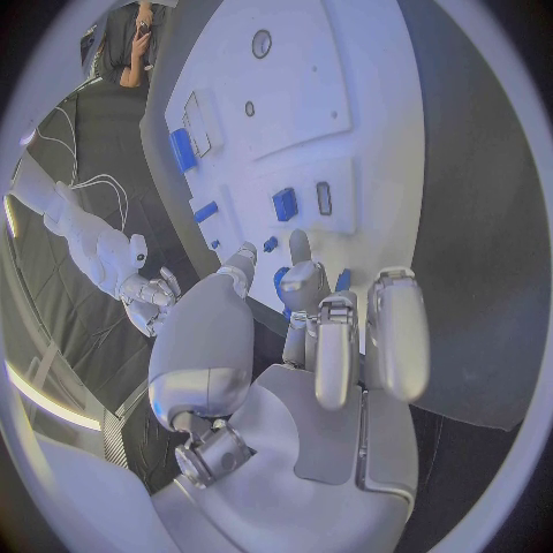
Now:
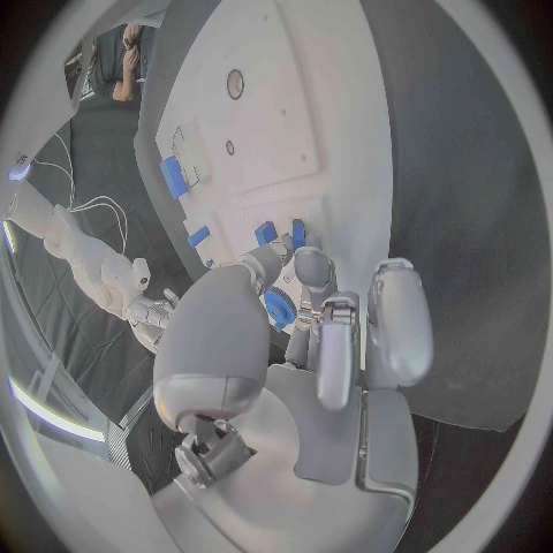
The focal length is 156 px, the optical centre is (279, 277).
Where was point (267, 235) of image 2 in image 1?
[286, 202]
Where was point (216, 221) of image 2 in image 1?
[225, 195]
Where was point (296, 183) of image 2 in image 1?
[322, 144]
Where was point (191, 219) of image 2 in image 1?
[198, 195]
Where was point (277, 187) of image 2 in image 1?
[300, 149]
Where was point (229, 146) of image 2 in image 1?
[249, 107]
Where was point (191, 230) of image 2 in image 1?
[197, 207]
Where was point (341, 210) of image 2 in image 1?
[371, 173]
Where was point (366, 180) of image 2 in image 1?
[399, 142]
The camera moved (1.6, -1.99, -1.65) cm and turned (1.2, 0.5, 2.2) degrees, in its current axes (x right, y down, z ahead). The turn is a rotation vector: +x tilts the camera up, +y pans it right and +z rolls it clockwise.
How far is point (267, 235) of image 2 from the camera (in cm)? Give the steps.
Match in image 1: (286, 202)
Lens distortion: too large to triangulate
Depth by eye ≈ 15.5 cm
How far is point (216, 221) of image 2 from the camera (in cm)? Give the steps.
Match in image 1: (225, 195)
Lens distortion: too large to triangulate
Depth by eye ≈ 23.4 cm
